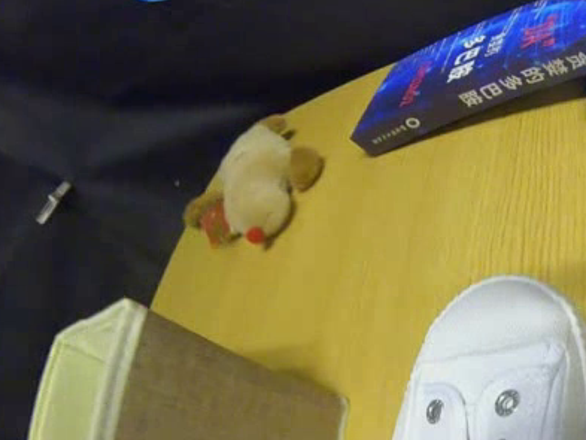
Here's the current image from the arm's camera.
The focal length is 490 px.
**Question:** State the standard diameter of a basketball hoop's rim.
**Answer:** 18 inches (about 46 cm)

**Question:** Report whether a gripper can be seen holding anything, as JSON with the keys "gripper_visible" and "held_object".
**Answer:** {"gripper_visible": false, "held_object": null}

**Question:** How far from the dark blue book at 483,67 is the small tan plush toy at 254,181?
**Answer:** 0.289 m.

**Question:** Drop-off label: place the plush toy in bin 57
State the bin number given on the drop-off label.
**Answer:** The plush toy should go in bin 57.

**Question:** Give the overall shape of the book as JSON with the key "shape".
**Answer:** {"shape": "rectangular"}

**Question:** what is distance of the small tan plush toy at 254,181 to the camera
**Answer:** 0.584 m.

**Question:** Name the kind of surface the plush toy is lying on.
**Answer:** A light wood-grain tabletop

